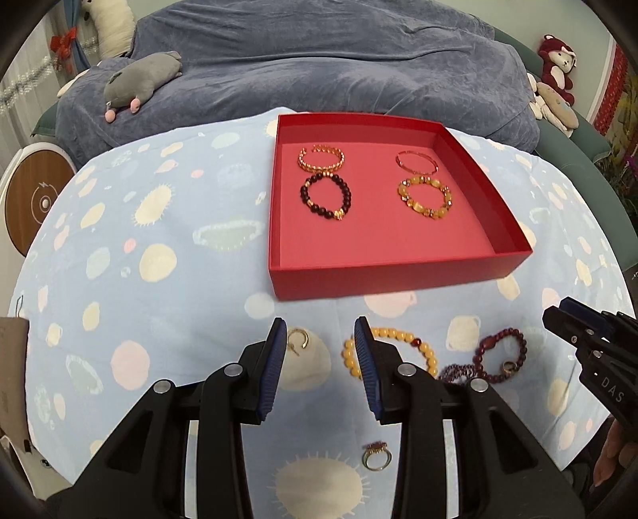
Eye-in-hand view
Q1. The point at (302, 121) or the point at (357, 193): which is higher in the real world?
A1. It's the point at (302, 121).

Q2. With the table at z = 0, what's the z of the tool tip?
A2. I'd estimate 5.4 cm.

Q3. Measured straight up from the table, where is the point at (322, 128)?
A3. Its height is 2.4 cm.

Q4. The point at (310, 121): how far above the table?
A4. Its height is 3.6 cm.

